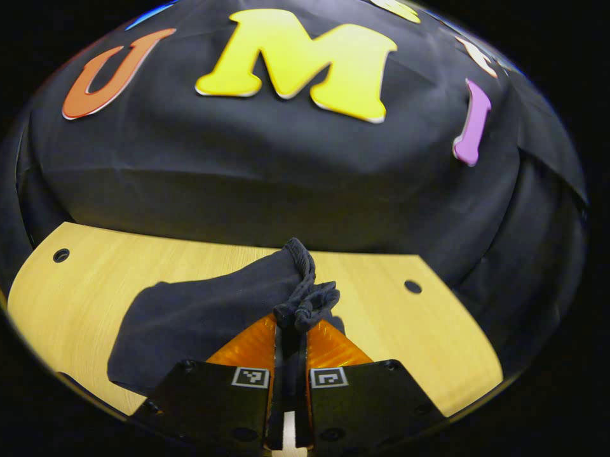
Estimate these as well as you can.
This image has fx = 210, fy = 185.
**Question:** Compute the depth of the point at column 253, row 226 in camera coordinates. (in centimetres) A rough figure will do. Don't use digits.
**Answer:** Thirty-nine centimetres.

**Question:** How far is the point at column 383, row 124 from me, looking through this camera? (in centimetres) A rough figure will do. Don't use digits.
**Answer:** Thirty-one centimetres.

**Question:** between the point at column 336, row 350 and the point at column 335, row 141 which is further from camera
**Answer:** The point at column 335, row 141.

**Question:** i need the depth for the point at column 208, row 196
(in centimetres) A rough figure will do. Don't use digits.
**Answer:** Thirty-three centimetres.

